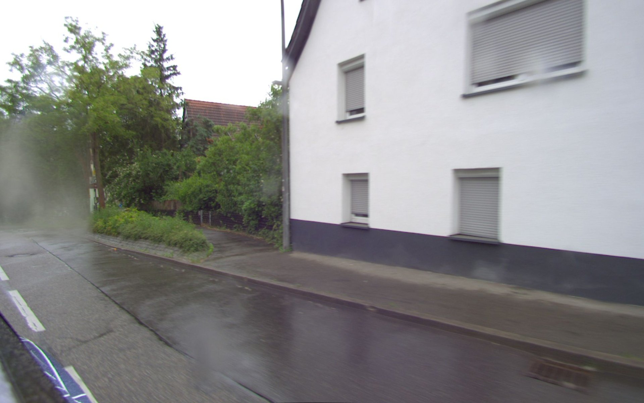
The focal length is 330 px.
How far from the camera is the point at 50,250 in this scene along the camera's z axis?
1273 cm

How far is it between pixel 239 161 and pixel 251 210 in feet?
9.14

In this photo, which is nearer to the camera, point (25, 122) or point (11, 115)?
point (11, 115)

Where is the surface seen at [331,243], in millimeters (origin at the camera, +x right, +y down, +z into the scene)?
(339, 945, 7565)

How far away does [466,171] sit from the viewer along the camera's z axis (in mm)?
5456

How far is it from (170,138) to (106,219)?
44.0ft

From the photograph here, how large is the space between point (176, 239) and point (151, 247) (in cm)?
174

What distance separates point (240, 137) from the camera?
46.1 feet

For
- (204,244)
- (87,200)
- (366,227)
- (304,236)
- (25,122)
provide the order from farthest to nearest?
1. (87,200)
2. (25,122)
3. (204,244)
4. (304,236)
5. (366,227)

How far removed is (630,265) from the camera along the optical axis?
392cm

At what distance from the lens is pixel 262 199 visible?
10374mm

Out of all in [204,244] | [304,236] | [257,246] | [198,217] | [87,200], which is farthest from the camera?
[87,200]

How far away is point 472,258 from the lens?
5.30 meters

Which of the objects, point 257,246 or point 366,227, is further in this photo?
point 257,246

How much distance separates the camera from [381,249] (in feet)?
21.4

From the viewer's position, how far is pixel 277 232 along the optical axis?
32.5ft

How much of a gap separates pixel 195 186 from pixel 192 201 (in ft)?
3.49

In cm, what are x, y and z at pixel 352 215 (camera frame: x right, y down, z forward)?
(80, 32, 748)

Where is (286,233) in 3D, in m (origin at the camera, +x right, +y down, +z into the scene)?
(-0.79, 0.83, 8.58)

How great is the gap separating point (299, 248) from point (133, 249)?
6.73 m

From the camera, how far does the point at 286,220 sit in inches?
379

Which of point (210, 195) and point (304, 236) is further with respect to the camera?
point (210, 195)

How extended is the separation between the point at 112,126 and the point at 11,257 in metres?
15.1
